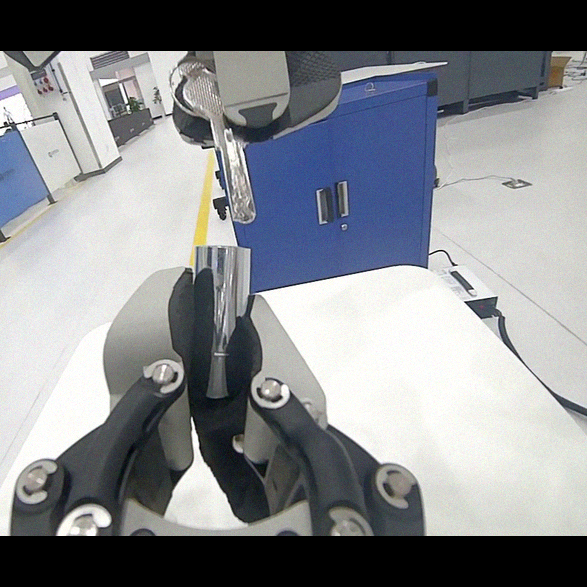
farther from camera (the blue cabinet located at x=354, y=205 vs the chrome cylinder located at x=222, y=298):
blue cabinet
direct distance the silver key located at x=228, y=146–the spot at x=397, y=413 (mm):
341
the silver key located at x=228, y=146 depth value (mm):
110
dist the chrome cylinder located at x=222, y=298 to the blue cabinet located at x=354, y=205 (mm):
1080
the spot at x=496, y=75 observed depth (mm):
3993
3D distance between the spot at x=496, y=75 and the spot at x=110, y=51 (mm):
5995
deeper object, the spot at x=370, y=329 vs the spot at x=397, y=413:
spot at x=370, y=329
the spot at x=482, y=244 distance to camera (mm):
1924
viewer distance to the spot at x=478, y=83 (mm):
4007
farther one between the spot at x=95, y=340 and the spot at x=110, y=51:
spot at x=110, y=51
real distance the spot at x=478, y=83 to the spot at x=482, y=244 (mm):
3037
